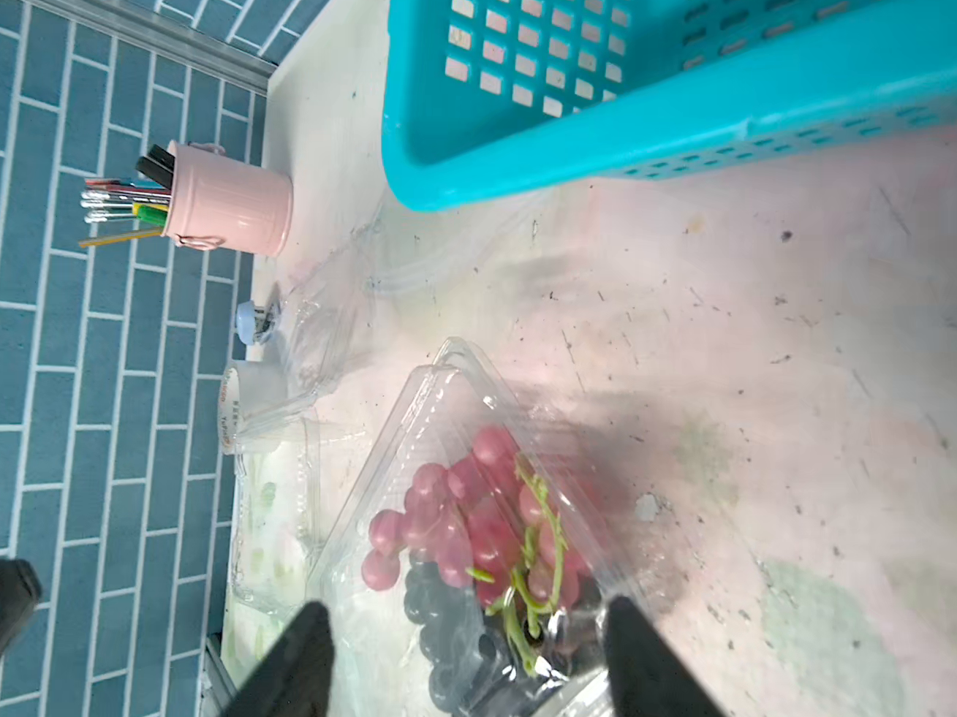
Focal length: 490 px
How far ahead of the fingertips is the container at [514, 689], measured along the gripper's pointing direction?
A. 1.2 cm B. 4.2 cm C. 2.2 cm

B.

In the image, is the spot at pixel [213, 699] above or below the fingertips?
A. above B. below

B.

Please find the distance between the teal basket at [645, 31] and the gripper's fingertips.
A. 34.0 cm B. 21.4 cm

B.

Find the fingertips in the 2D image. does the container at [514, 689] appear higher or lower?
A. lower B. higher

A.

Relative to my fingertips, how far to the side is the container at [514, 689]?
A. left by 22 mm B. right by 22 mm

B.

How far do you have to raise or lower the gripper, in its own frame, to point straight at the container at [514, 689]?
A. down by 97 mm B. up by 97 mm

A.

